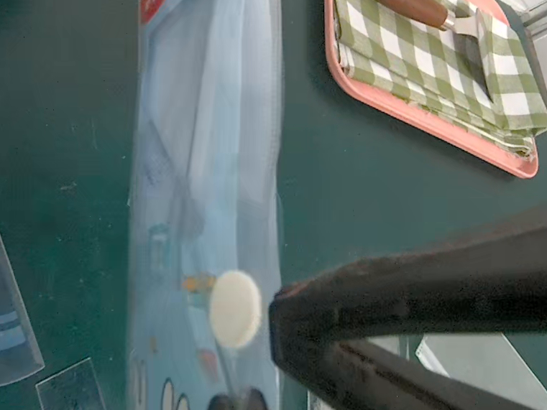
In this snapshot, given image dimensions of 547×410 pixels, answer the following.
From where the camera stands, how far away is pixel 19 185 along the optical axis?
0.22 m

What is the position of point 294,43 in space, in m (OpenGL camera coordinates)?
(0.015, 0.119, -0.371)

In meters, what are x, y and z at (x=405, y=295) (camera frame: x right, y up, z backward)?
(0.022, -0.014, -0.087)

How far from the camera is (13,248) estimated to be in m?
0.21

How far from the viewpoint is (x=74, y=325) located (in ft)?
0.74

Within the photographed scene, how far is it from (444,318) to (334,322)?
21mm

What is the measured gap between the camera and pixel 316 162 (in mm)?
353

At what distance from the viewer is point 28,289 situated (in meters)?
0.22

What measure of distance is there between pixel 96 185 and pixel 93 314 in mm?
61

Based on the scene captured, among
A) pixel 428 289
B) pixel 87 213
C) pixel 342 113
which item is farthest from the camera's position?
pixel 342 113

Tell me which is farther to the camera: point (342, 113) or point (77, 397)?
point (342, 113)

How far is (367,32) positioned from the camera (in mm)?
415

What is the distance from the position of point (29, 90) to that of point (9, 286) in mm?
92

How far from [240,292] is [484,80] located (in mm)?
522

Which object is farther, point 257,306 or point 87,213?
point 87,213

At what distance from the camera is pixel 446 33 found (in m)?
0.51

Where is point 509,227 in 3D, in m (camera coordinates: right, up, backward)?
(0.040, -0.003, -0.087)

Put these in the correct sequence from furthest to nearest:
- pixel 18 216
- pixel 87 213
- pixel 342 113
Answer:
pixel 342 113, pixel 87 213, pixel 18 216

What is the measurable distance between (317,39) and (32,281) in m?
0.28

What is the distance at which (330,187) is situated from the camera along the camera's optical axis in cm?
35.5

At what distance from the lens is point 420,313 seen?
0.09m

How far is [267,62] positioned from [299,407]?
0.793ft

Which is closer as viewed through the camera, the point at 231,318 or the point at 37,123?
the point at 231,318
